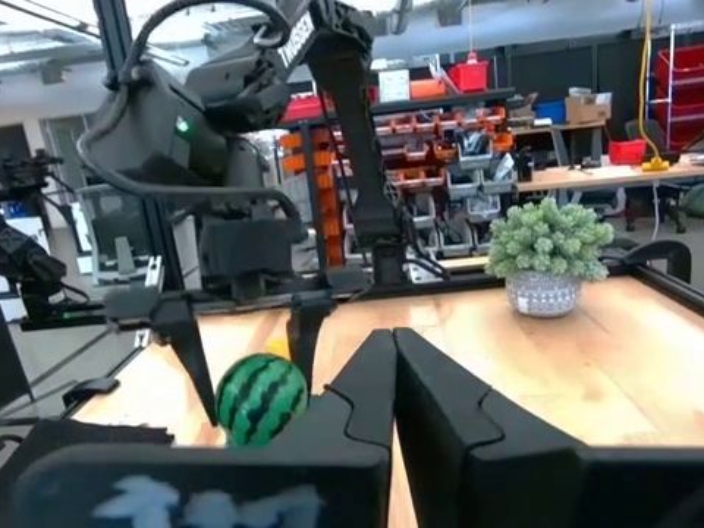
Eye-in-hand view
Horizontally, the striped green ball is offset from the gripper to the left.
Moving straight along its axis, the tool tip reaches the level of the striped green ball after 15.0 centimeters.
